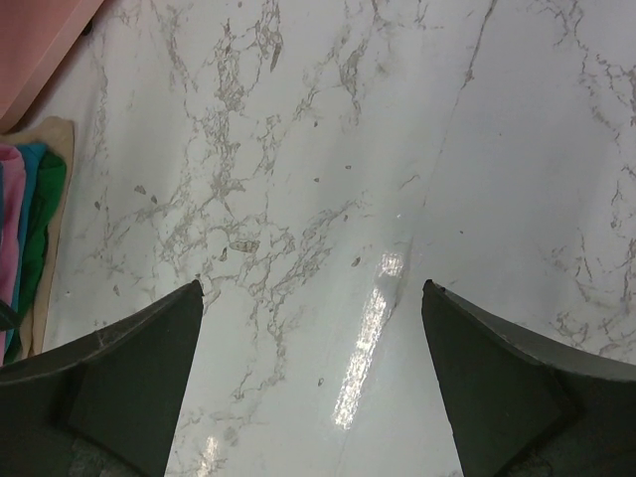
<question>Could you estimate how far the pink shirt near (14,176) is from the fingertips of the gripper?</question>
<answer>354 mm.</answer>
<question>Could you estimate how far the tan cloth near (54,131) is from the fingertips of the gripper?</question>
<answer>393 mm.</answer>
